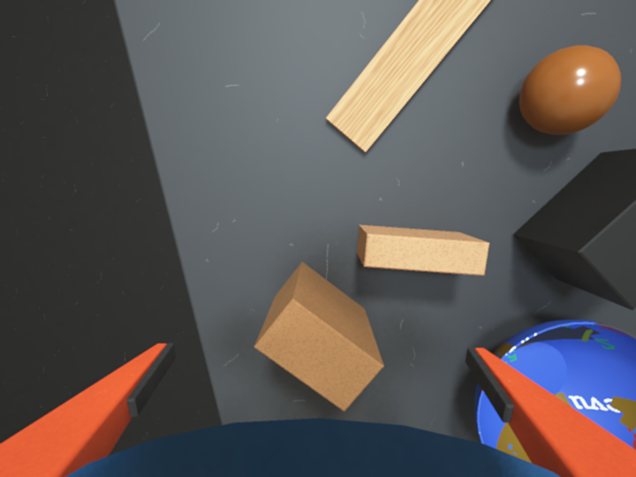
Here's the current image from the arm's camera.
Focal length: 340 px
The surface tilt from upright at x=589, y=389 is 48°.
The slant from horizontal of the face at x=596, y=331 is 56°.
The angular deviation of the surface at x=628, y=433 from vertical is 27°.
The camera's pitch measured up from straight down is 9°.
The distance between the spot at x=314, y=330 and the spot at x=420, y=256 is 3 in.
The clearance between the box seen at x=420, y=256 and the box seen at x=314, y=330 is 1 in.
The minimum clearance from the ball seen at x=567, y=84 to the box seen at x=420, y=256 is 3 in.
